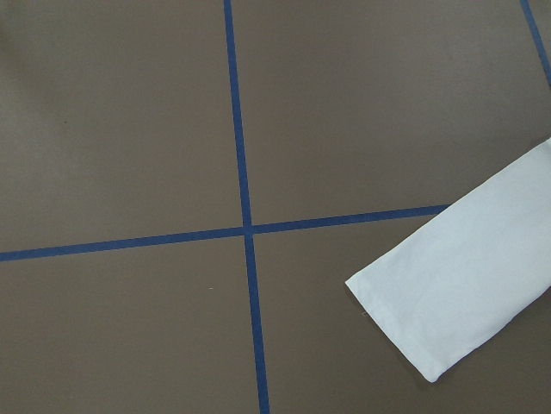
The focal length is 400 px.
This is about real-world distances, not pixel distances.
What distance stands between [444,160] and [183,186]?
0.311 m

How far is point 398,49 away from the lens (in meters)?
0.519

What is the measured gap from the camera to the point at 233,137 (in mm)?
487

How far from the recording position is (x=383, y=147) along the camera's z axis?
1.586 ft

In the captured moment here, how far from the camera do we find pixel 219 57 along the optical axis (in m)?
0.517

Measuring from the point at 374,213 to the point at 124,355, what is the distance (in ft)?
1.028

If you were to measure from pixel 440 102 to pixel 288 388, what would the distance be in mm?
381

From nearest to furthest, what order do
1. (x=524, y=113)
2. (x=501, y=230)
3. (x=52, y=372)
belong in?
(x=52, y=372) < (x=501, y=230) < (x=524, y=113)

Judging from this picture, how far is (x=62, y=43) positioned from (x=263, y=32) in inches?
10.36

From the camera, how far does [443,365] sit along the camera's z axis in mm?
414

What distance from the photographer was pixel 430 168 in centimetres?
47.6

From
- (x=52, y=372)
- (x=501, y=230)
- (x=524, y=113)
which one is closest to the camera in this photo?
(x=52, y=372)

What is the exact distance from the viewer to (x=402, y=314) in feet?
1.406

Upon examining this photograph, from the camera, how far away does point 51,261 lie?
0.447 meters

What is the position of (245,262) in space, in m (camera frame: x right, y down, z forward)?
(-0.034, 0.059, 0.447)

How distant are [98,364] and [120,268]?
0.101 metres

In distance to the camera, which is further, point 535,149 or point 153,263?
point 535,149

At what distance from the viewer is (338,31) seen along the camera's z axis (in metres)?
0.527

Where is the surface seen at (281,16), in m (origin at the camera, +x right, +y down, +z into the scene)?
(0.007, -0.256, 0.533)

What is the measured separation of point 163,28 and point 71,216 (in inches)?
10.69

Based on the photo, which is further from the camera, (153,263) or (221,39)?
(221,39)

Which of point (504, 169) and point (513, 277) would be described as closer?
point (513, 277)

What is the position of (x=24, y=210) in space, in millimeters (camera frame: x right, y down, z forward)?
(-291, 2, 463)
